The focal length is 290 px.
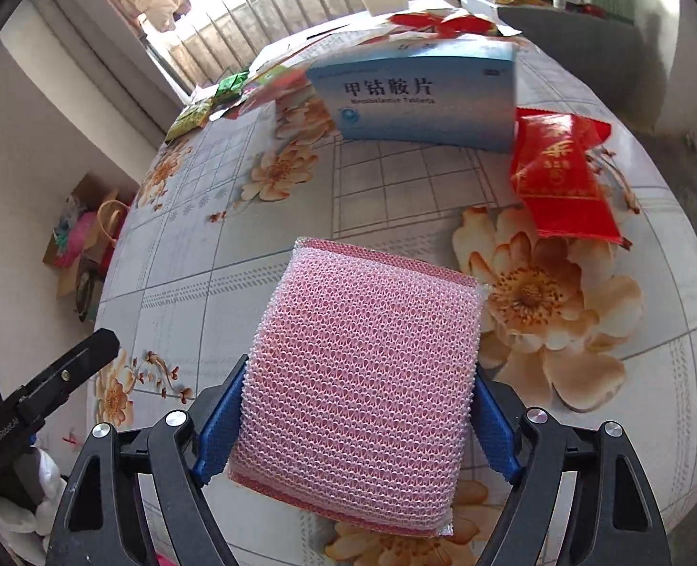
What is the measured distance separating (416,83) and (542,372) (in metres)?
0.168

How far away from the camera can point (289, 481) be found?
0.081 meters

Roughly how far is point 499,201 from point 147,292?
0.309 metres

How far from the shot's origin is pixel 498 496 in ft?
0.303

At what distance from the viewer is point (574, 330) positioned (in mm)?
108

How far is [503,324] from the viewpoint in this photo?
125mm

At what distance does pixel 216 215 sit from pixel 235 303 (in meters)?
0.100

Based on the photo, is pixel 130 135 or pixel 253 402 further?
pixel 130 135

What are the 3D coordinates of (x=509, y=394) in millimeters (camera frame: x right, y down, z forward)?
(54, 38, 83)

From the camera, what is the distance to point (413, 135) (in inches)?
7.15

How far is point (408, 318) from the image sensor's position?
102 mm

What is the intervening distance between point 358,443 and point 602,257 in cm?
15.1

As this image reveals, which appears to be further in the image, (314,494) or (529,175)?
(529,175)

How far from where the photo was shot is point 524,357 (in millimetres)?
115

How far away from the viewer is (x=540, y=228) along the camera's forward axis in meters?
0.116

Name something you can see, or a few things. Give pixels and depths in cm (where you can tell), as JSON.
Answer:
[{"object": "pink mesh scrubbing sponge", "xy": [360, 375]}, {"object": "blue-and-white tablet box", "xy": [417, 94], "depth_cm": 14.6}, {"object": "red packet", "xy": [565, 174], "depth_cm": 10.3}, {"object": "flowered tablecloth", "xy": [198, 273], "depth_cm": 22.1}]

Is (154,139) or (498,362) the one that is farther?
(154,139)

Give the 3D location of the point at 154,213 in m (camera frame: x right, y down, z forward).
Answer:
(-0.247, -0.087, 0.306)
